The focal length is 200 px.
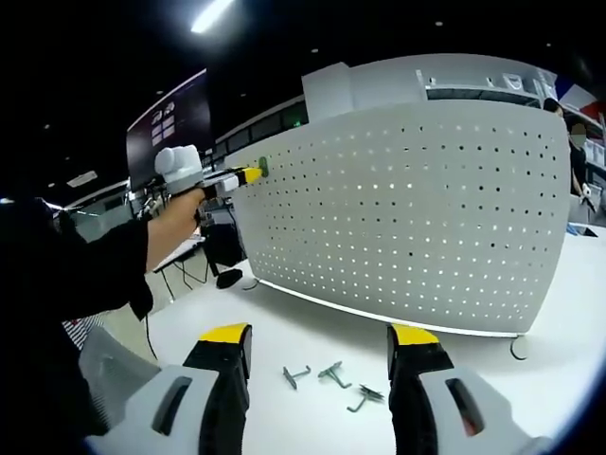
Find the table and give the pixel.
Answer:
(549, 313)

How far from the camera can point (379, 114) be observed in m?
0.23

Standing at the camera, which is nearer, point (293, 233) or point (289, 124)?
point (293, 233)

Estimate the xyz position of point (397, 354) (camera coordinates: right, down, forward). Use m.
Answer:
(0.038, 0.056, 0.073)

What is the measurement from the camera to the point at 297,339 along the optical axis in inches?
13.60

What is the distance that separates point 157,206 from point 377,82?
4.69 meters

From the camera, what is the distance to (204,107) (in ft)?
1.69

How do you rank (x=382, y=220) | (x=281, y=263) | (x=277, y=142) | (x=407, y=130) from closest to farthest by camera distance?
1. (x=407, y=130)
2. (x=382, y=220)
3. (x=277, y=142)
4. (x=281, y=263)

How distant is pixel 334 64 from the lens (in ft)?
7.17

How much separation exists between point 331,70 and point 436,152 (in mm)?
3072

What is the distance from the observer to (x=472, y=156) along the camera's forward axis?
0.18 metres

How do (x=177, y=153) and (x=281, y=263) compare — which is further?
(x=281, y=263)

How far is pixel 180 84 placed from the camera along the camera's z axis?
487mm

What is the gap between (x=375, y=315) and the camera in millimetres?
372

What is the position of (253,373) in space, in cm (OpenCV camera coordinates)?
(-10.6, 24.4, 27.1)

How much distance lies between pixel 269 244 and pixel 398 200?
322 millimetres

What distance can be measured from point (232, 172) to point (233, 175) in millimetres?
27

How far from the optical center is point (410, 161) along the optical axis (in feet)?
0.77
